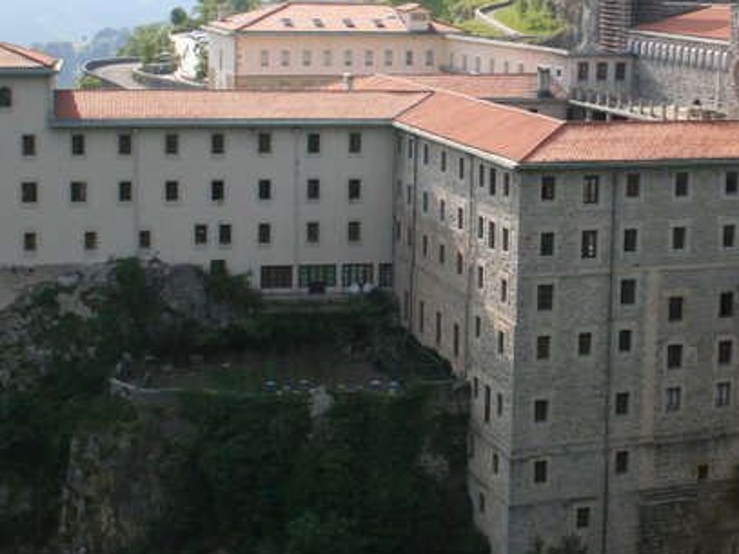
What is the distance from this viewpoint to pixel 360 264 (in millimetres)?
56818

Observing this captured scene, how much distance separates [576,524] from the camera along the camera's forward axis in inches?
1873

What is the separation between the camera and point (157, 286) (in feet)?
181

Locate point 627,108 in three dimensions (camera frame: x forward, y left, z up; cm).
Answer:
(6070, -1071, 700)

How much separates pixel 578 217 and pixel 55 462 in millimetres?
20586

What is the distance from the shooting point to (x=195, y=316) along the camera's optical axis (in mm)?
55229

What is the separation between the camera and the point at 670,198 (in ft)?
152

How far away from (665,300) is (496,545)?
943 cm

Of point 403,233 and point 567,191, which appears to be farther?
point 403,233

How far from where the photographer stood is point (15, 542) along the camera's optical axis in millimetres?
53539

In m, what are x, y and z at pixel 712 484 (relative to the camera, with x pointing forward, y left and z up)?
(48.85, -11.35, -6.87)

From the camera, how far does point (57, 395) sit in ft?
178

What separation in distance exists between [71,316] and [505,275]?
16.9 m

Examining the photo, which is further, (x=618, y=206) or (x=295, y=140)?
(x=295, y=140)

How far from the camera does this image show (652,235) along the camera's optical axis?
46.4 meters

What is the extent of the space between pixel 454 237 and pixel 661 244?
7.48 metres

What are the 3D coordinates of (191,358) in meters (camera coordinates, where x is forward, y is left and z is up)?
(54.90, 6.30, -2.87)

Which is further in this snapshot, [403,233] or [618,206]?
[403,233]

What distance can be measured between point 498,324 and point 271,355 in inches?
438

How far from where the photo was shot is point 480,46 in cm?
7796

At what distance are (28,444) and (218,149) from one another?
479 inches
